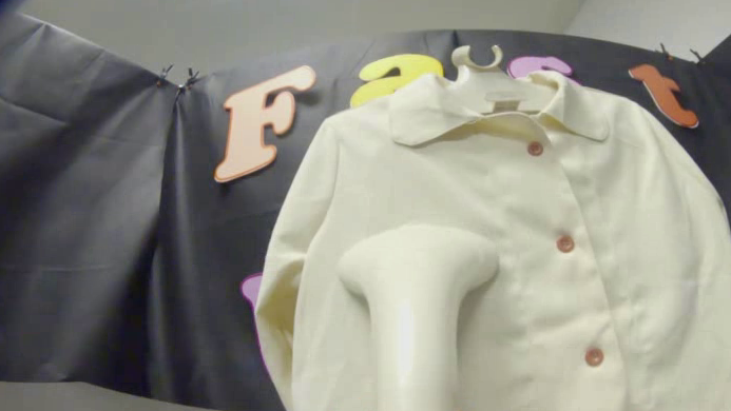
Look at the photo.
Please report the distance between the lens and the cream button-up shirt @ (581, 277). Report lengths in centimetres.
21.4 centimetres
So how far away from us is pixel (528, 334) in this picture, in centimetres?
20.2 centimetres
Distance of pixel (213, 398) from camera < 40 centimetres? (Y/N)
N
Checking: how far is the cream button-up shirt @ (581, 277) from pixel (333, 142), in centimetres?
26.3 centimetres
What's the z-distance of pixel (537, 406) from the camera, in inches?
6.8 inches
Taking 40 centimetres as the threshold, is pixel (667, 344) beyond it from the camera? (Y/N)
N
